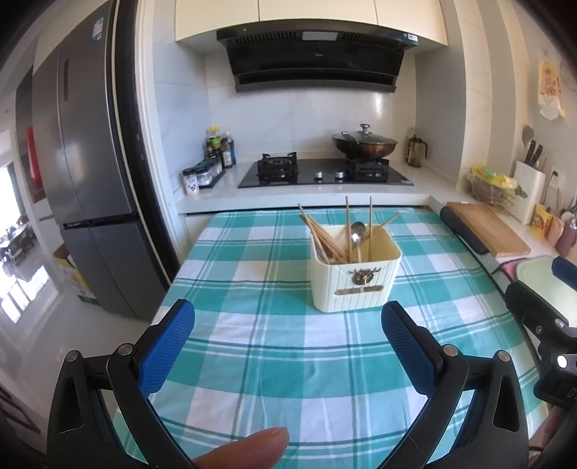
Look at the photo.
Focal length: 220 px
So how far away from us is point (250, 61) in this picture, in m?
0.815 meters
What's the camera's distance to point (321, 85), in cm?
95.6 centimeters
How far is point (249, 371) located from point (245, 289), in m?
0.195 meters
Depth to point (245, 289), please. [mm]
483 millimeters
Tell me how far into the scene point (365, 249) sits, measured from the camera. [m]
0.451 meters
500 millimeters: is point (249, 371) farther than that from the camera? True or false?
false
